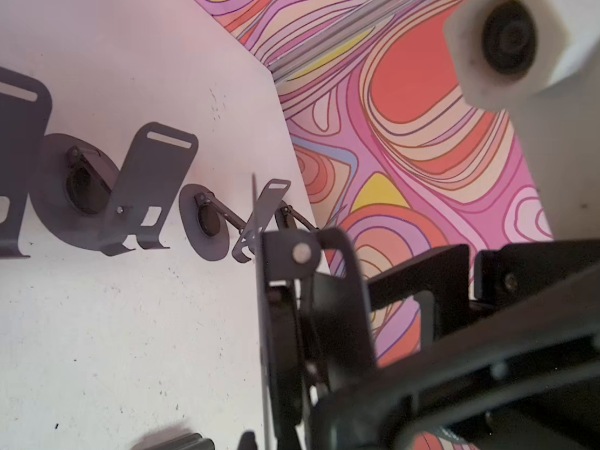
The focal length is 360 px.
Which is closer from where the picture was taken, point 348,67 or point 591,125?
point 591,125

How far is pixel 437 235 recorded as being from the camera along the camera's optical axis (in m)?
0.74

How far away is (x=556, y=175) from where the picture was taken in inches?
5.10

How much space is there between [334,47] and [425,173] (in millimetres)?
328

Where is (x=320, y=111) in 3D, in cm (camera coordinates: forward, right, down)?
(83.9, 4.0, -23.5)

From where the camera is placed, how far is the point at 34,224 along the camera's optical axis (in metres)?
0.21

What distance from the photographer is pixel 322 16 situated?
2.546 ft

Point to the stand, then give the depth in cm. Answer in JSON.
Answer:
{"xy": [268, 322], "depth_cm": 8.3}

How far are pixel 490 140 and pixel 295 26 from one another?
427 mm

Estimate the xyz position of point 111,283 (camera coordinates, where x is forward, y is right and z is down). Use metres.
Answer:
(0.249, -0.139, 0.041)

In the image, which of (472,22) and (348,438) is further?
(472,22)

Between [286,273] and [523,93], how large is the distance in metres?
0.08

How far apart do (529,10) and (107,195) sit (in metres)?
0.26

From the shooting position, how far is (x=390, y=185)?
0.78 meters

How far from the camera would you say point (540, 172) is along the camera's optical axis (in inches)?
5.31

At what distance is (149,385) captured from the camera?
0.827 ft

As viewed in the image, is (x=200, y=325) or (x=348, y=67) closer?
(x=200, y=325)

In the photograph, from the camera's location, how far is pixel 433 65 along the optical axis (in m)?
0.76
